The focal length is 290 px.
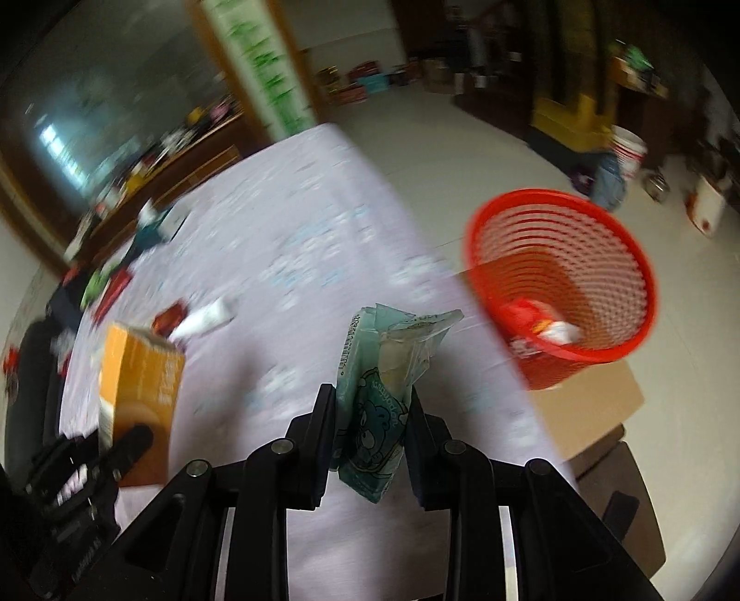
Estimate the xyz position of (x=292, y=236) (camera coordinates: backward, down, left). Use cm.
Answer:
(-36.8, -11.2, 9.8)

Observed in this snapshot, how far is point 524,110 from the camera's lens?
1.590 m

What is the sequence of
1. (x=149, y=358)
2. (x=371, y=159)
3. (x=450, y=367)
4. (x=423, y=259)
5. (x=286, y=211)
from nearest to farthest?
(x=149, y=358) → (x=450, y=367) → (x=423, y=259) → (x=286, y=211) → (x=371, y=159)

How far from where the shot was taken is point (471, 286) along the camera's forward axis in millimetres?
255

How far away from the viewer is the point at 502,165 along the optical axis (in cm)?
152.9

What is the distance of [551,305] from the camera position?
356 mm

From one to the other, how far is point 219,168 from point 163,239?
624mm

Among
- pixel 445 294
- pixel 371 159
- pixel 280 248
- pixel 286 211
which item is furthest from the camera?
pixel 371 159

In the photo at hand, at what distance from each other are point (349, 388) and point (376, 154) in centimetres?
228.1

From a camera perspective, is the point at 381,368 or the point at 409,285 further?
the point at 409,285

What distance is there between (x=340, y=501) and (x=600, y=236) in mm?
374

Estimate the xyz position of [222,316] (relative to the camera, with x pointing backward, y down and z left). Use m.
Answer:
(-0.301, -0.003, 0.165)

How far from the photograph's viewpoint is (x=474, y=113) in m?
2.082

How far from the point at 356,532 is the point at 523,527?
0.512 ft

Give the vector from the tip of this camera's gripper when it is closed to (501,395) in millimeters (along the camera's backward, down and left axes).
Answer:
(-59, 21, -100)

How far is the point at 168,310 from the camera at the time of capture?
1.085ft

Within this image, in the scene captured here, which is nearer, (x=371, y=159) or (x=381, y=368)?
(x=381, y=368)

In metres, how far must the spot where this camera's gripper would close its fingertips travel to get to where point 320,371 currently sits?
0.126

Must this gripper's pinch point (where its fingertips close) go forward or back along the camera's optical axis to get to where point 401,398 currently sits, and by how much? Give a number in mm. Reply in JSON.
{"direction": "back", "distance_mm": 26}

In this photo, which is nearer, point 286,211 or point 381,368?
point 381,368

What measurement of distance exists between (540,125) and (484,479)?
219.2 centimetres

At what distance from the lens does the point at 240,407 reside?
0.821 ft

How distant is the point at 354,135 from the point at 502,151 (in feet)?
4.637

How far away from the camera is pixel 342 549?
15.6 centimetres

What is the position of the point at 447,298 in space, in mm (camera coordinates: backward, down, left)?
(-246, -18, -73)

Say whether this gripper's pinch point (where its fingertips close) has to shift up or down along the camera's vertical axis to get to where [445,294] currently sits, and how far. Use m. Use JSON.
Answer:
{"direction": "up", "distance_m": 0.058}

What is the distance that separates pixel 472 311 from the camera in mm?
235
